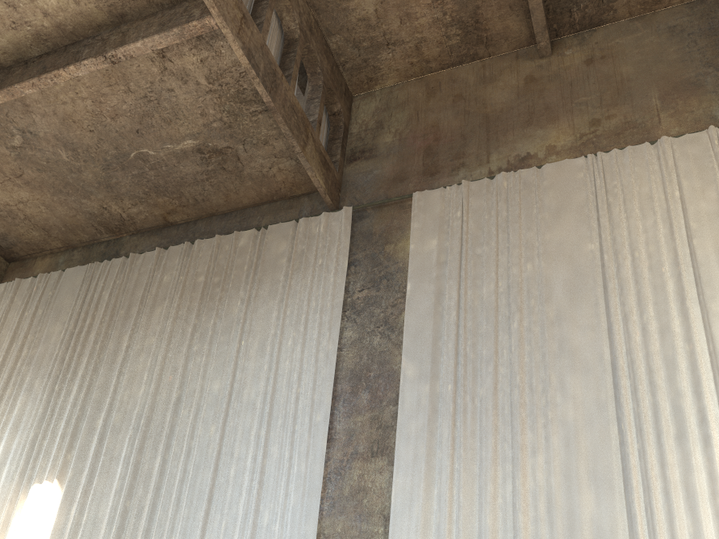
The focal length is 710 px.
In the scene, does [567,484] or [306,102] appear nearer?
[567,484]

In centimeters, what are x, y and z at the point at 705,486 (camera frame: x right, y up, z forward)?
(342, -213, 686)

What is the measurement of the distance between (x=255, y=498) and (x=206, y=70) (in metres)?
5.90

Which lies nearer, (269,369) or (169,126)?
(269,369)

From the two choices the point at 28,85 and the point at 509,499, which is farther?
the point at 28,85

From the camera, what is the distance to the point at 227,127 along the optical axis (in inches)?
435

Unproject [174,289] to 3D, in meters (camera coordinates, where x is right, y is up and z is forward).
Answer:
(-3.03, -0.33, 11.61)

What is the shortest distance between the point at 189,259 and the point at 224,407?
321cm

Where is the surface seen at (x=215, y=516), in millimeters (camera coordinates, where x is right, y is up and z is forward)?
(-1838, -3134, 8693)

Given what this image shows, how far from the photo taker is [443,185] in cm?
1097

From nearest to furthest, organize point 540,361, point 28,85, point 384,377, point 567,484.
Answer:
1. point 567,484
2. point 540,361
3. point 384,377
4. point 28,85

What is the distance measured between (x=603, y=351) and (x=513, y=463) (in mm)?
1671

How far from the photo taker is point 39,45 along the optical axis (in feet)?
33.3

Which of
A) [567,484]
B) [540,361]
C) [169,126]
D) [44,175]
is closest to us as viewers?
[567,484]

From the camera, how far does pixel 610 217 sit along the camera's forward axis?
9252 millimetres

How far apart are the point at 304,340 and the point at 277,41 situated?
183 inches

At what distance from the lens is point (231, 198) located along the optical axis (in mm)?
12281

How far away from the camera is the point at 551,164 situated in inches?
400

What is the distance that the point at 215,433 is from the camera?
9518 millimetres

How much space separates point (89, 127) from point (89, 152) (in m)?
0.55

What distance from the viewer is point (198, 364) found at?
34.1 ft

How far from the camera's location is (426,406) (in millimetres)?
8520

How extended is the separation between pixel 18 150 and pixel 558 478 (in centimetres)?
978
